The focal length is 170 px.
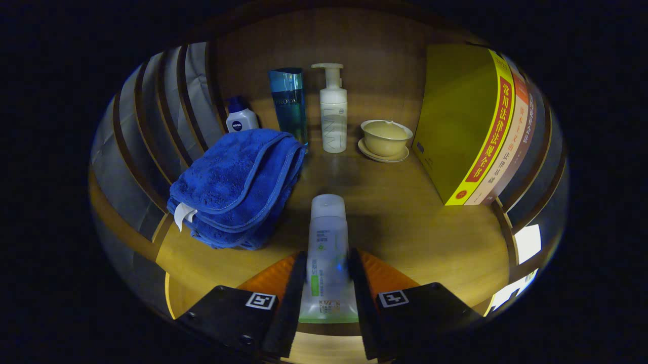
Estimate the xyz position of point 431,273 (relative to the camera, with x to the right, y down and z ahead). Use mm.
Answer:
(131, 125, 154)

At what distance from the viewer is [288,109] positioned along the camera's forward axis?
0.238m

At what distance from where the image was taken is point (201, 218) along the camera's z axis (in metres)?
0.149

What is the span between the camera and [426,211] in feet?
0.731

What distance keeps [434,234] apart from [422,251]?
38 millimetres

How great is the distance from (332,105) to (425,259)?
296mm

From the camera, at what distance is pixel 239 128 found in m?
0.283

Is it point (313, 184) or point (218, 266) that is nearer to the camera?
point (218, 266)

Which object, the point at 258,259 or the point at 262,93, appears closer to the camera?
the point at 258,259

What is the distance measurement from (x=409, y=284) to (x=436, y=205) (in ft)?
0.662

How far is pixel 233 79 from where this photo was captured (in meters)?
0.221

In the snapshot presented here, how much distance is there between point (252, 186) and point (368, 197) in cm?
16.6

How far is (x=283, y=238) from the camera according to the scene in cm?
20.5

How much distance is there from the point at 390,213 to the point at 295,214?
0.453 ft

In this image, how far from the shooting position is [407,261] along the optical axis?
171mm

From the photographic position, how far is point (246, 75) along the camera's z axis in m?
0.218

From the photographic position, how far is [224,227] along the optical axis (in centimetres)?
15.2

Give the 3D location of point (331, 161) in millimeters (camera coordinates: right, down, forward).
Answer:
(6, -60, 311)

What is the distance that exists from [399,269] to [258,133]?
0.272 m

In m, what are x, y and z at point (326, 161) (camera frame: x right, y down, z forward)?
(-0.004, -0.059, 0.310)

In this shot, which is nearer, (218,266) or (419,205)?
(218,266)
